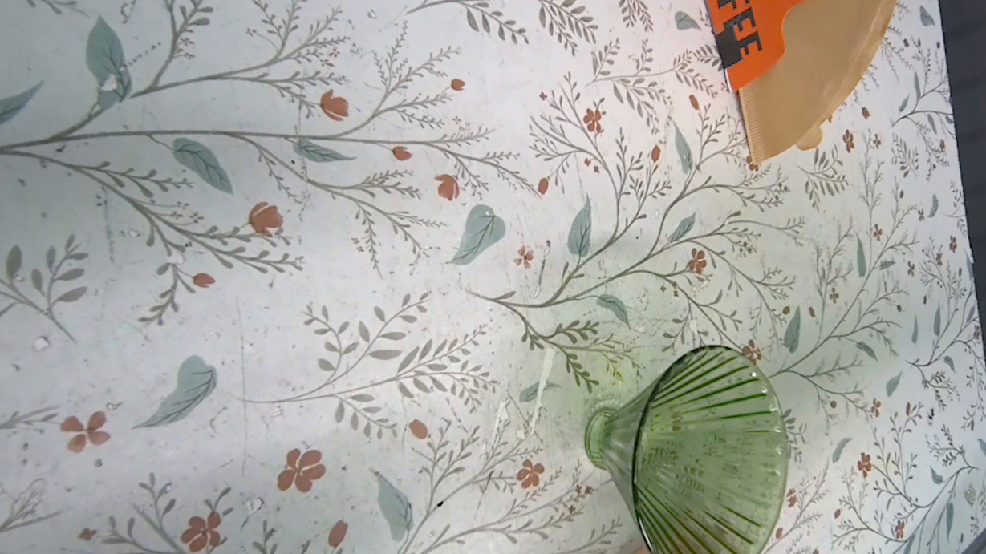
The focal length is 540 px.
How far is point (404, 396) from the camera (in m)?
0.239
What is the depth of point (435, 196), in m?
0.250
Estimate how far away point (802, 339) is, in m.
0.403
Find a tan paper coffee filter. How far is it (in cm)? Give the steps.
Location: (837, 26)
Edges: (785, 18), (865, 67)
Span in pixels = √((865 − 785)² + (67 − 18)²) = 94 px
Actual span ≈ 5.4 cm
Distance = focal length × actual span / span in pixels = 540 × 5.4 / 94 = 31.0 cm
